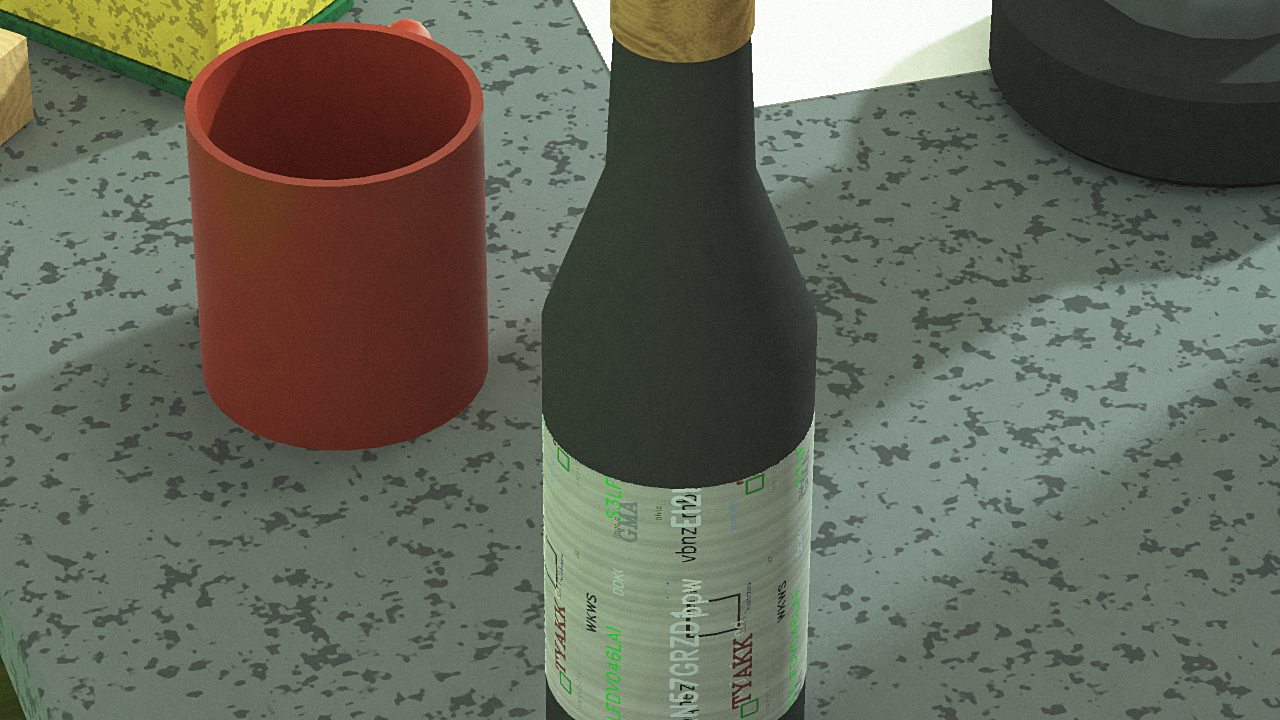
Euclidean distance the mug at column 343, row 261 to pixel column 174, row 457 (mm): 76
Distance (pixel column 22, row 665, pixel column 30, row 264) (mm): 160
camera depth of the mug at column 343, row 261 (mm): 1116
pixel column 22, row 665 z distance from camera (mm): 1096
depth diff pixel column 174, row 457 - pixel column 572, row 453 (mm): 187
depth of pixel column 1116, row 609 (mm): 1102
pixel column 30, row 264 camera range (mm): 1218
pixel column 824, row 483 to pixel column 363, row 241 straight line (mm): 135
